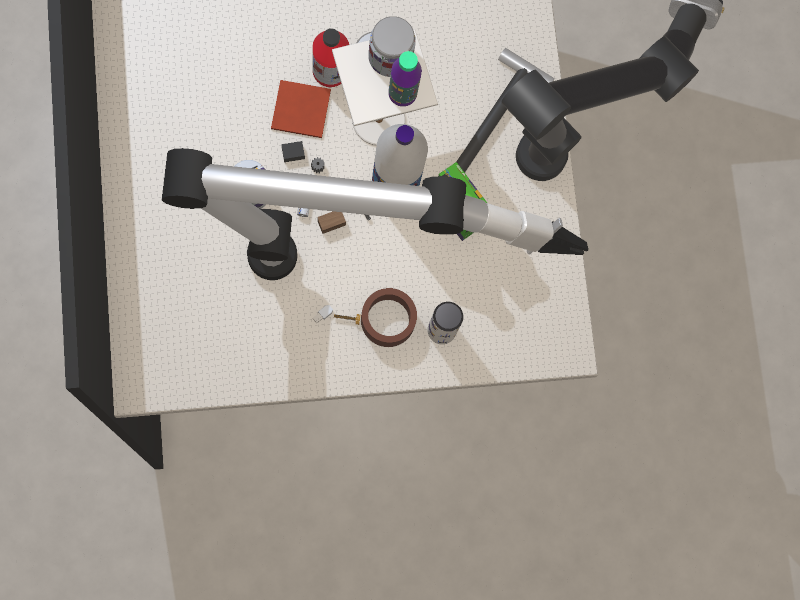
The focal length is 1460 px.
Do you know how wide the roll of tape at 401,300 is? Round it.
0.1 m
What's the range from the camera to the roll of tape at 401,300? Round it.
2.6 m
